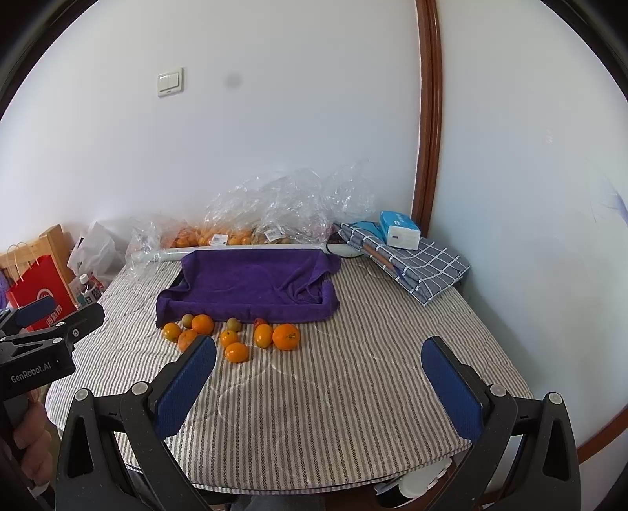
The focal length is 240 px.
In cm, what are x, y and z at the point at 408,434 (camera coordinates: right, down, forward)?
(11.8, 21.8, 24.5)

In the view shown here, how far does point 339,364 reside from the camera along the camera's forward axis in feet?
1.143

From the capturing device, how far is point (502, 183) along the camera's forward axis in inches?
16.04

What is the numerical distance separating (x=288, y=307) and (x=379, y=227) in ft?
1.397

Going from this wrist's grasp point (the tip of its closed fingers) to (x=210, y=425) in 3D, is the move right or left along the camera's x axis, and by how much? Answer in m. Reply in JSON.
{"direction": "left", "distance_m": 0.143}

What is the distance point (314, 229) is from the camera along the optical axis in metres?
0.612

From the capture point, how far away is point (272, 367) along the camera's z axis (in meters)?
0.338

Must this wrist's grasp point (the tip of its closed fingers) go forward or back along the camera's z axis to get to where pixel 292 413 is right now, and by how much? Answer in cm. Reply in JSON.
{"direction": "forward", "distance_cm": 14.8}

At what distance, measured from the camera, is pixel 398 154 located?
2.242ft

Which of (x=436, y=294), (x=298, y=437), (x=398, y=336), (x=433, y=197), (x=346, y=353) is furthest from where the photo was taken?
(x=433, y=197)

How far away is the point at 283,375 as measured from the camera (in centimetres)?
32.8

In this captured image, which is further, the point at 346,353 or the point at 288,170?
the point at 288,170

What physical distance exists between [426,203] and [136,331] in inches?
34.54

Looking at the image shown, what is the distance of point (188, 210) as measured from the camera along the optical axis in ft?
2.234

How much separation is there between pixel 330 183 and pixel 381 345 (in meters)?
0.377

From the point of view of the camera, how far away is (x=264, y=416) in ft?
0.886

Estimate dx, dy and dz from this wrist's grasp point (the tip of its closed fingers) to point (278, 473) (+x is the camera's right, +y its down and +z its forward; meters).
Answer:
(-0.048, 0.203, 0.075)

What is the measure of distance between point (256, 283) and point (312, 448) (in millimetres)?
353

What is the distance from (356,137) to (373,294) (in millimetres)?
468

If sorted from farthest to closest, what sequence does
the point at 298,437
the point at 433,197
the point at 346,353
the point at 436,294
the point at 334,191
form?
the point at 433,197 > the point at 334,191 > the point at 436,294 > the point at 346,353 > the point at 298,437

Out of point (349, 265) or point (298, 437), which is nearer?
point (298, 437)

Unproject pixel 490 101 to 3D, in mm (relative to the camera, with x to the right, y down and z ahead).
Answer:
(415, -400, 362)

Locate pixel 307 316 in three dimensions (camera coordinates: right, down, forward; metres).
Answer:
(-0.018, 0.083, 0.413)

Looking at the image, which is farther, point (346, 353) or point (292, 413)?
point (346, 353)

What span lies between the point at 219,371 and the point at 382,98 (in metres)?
0.798

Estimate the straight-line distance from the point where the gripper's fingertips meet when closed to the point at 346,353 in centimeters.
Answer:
26.2

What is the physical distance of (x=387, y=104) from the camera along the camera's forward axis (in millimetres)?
596
